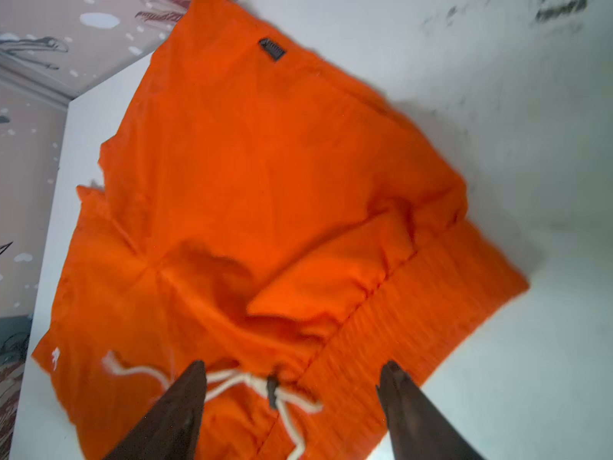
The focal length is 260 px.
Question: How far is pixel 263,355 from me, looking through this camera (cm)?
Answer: Close to 21.5 cm.

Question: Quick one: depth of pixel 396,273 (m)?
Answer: About 0.187 m from the camera.

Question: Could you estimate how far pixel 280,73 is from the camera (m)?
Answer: Pixel 280,73 sits about 0.261 m away.

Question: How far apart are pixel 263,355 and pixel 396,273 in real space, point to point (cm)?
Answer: roughly 12.4 cm

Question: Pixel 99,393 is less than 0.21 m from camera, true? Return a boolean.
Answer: False

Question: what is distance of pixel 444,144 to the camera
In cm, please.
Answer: Around 18.6 cm.

